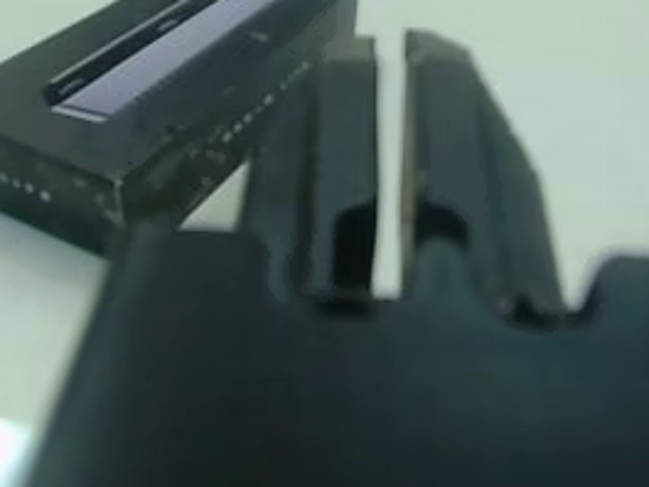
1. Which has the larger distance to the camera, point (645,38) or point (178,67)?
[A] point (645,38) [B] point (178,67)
A
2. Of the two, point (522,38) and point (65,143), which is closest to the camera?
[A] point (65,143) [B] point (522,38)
A
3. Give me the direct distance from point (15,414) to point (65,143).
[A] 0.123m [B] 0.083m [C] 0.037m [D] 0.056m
D
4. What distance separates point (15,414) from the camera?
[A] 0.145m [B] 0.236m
A
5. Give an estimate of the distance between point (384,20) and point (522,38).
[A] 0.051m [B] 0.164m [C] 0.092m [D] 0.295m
A
